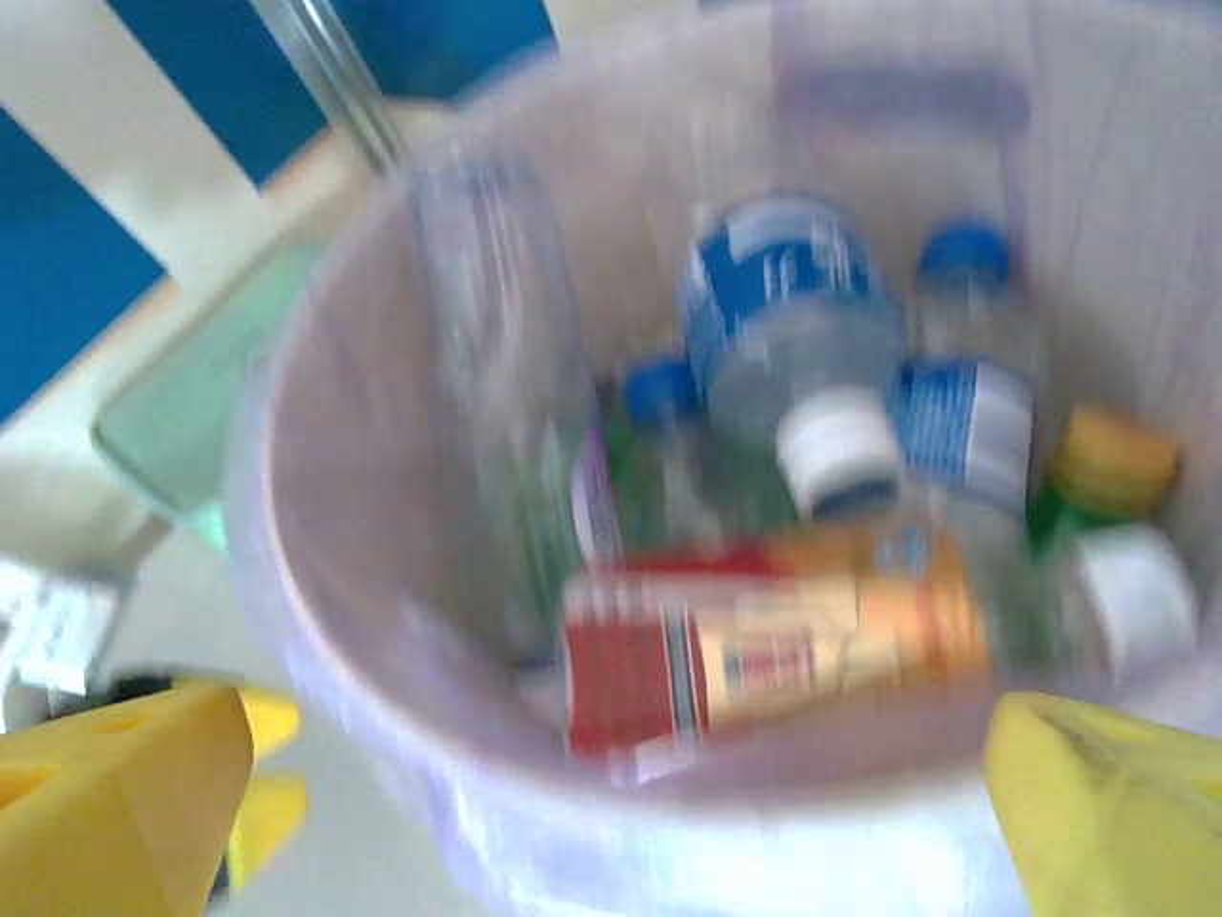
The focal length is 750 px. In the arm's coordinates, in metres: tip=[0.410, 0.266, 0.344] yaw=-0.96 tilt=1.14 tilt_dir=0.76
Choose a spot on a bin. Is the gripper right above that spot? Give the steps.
Bin: at (850, 812)
Spot straight below the gripper: (687, 801)
Gap right in the picture ~ 0.026 m
Gap up in the picture ~ -0.003 m
Picture right, in the arm's axes = (cos(yaw), sin(yaw)) = (cos(-0.96), sin(-0.96)) = (0.574, -0.819)
Picture up, in the arm's axes = (-sin(yaw), cos(yaw)) = (0.819, 0.574)
Move = gap right * picture right + gap up * picture up = 0.026 * (0.574, -0.819) + (-0.003) * (0.819, 0.574) = (0.012, -0.023) m
New position = tip + move = (0.410, 0.266) + (0.012, -0.023) = (0.422, 0.243) m
Distance to move = sqrt(0.012**2 + (-0.023)**2) = 0.026 m
Lined up (within 0.02 m)? 0.026 >= 0.02, so no
